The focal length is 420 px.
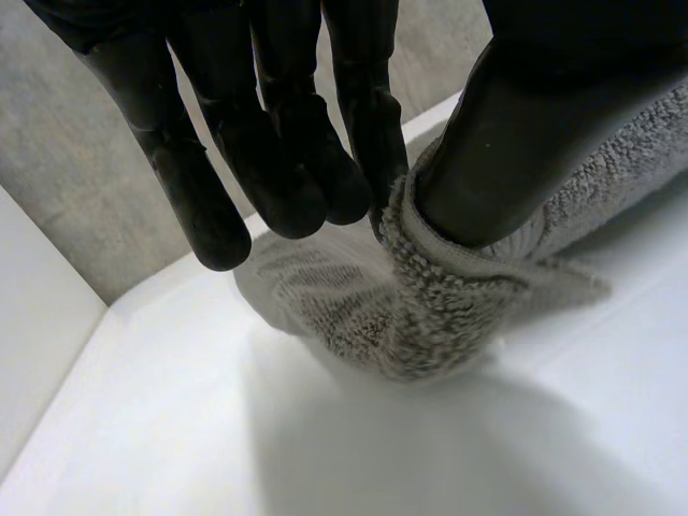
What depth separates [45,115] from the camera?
1.752 ft

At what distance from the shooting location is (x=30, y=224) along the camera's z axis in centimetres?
55.6

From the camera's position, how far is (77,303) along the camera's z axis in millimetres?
558

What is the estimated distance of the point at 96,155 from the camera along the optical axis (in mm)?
562

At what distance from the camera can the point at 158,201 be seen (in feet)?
1.972

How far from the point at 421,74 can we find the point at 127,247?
0.516 meters

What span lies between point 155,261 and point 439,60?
21.04 inches

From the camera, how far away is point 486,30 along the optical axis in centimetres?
67.0

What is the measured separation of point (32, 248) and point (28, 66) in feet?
0.741

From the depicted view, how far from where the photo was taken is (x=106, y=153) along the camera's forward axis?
565 mm

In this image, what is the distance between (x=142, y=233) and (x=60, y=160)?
13.6 cm

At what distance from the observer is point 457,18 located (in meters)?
0.651

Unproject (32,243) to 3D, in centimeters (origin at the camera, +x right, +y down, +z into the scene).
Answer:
(-40.4, -2.3, 54.1)

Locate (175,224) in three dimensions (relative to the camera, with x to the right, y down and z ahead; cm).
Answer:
(-24.8, -5.5, 61.6)

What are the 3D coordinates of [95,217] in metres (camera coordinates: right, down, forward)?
(-0.347, -0.061, 0.583)

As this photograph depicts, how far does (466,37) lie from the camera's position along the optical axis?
2.176ft

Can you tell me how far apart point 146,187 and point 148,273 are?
126 millimetres

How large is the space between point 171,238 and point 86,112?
19.5cm
